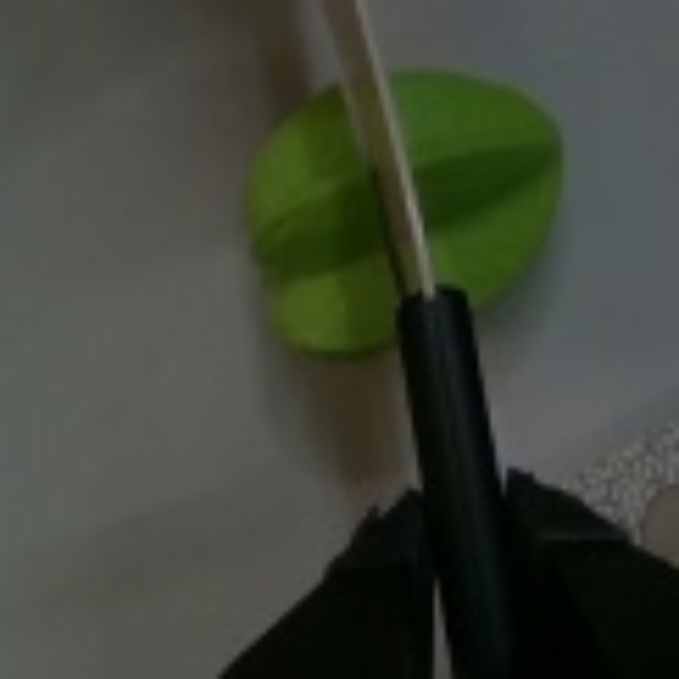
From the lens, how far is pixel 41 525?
24.3 cm

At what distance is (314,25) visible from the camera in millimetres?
258

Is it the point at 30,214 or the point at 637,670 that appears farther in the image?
the point at 30,214

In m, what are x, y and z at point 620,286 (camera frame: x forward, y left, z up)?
(0.220, -0.072, 0.010)

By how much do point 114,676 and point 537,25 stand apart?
0.565ft

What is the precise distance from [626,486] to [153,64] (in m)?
0.162

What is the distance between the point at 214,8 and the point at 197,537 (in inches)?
4.54

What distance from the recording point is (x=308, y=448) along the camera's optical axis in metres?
0.230

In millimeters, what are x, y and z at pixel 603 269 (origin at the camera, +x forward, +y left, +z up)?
(221, -68, 13)

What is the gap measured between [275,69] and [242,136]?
0.018 metres

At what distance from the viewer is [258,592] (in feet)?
0.739

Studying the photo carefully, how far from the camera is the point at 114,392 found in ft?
0.808

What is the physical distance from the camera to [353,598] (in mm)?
104

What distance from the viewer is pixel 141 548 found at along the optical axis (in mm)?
235

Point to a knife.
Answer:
(386, 102)

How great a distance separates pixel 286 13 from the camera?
0.852ft

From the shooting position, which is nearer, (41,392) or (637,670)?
(637,670)
